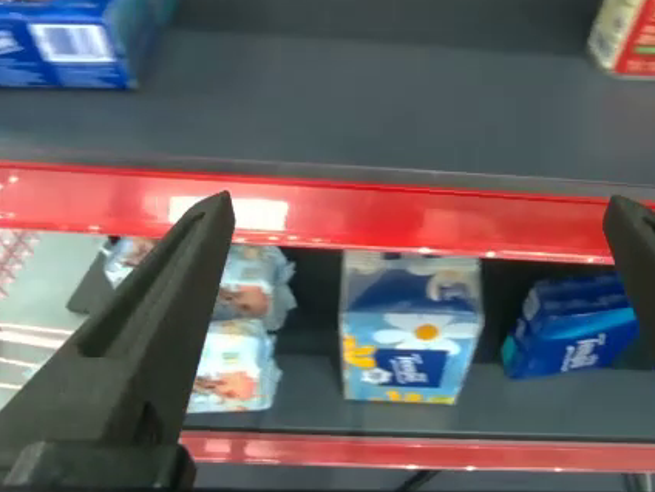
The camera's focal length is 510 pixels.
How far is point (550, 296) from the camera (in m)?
0.558
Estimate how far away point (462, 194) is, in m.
0.285
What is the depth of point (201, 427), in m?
0.602
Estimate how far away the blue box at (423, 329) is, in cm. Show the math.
Physical span ≈ 13.7 cm
Edge pixels: (341, 325), (480, 332)
Apparent span = sqrt((480 - 341)^2 + (332 - 325)^2) = 139 px
Depth = focal length * physical span / apparent span = 510 * 13.7 / 139 = 50.3 cm
